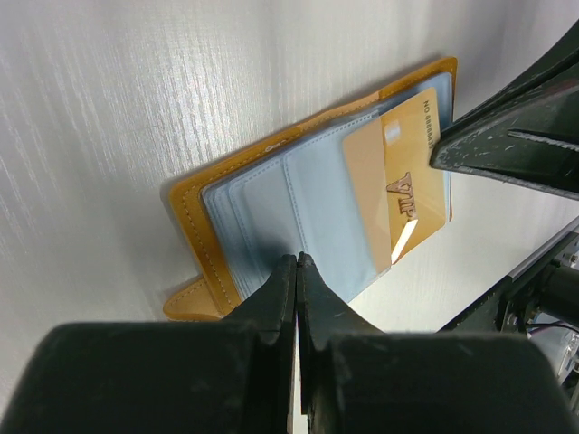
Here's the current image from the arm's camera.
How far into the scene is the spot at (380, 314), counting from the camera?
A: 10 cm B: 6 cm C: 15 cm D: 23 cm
D
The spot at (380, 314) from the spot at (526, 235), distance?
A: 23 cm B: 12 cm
A
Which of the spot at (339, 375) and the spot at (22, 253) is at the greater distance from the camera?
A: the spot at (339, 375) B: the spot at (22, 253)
B
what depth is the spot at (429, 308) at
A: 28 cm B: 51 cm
A
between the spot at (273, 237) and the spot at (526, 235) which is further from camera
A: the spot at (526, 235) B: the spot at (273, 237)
A
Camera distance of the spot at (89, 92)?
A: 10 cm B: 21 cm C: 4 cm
A
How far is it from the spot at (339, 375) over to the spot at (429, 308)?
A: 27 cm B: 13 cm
A
